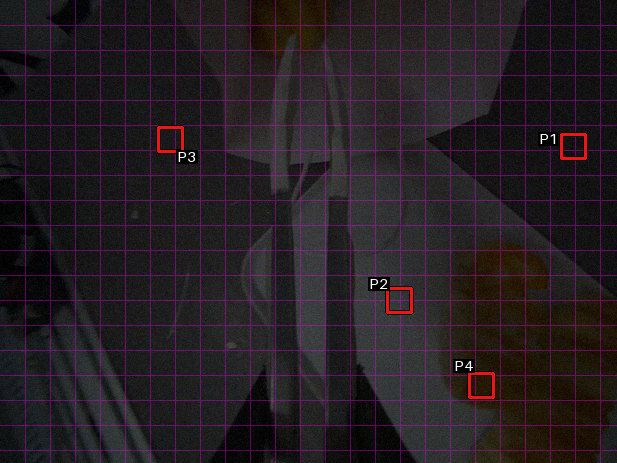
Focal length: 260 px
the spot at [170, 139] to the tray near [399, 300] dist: 319mm.
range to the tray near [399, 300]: 231mm.
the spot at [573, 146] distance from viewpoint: 228mm.
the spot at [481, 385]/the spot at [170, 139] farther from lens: The spot at [170, 139].
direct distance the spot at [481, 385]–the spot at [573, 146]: 215mm.
